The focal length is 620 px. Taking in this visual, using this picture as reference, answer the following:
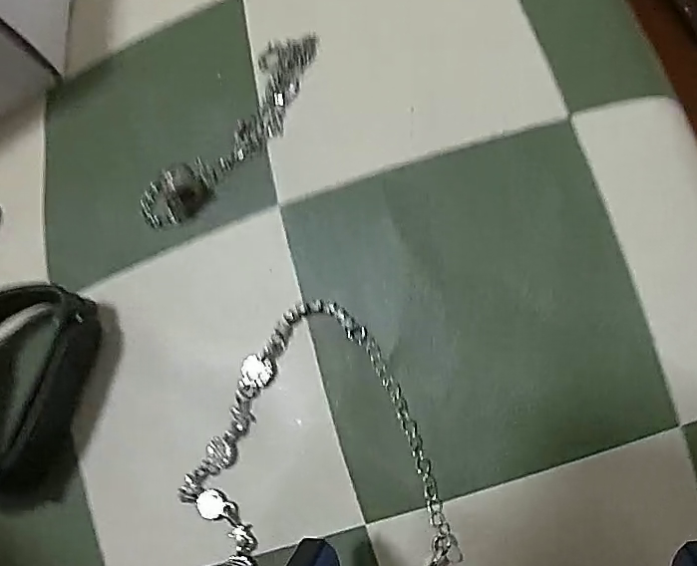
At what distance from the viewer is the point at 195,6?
0.586 ft

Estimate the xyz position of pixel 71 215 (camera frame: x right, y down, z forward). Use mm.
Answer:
(-83, -22, 170)

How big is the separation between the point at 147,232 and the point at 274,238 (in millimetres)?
38

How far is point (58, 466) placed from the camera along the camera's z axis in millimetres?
153

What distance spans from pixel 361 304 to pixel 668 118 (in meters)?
0.089

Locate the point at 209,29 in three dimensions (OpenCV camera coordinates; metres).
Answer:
(-0.045, -0.077, 0.174)

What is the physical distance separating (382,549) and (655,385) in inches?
2.80

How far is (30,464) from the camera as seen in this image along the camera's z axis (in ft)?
0.474

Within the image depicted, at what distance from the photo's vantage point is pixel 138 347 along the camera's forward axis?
0.504 feet

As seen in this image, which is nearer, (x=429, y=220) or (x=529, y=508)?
(x=529, y=508)

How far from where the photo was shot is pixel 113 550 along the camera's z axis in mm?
143

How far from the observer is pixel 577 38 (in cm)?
14.6

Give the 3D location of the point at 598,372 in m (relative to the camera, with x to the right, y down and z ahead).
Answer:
(0.054, 0.019, 0.124)

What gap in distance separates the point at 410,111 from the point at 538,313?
60 millimetres

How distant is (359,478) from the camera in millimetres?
132

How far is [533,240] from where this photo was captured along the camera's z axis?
0.135 meters

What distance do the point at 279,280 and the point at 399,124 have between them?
4.8cm

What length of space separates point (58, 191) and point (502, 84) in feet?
0.429

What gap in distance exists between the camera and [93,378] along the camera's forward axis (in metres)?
0.155

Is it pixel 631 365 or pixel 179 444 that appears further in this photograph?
pixel 179 444
